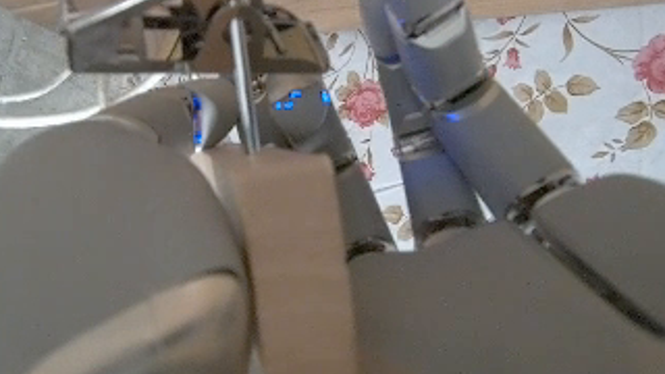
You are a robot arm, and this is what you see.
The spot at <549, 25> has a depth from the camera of 19.4 inches.
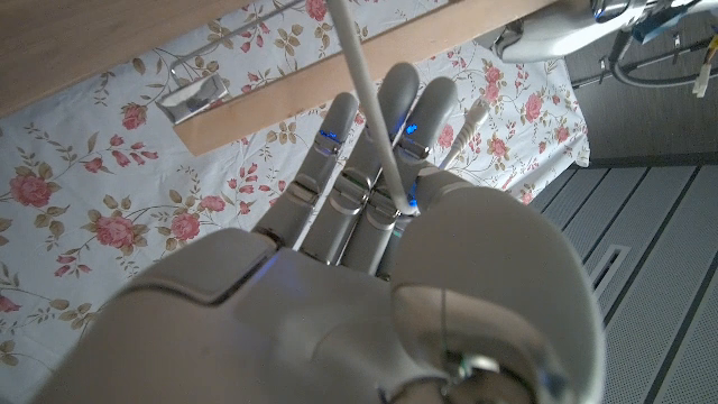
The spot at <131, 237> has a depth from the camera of 18.2 inches.
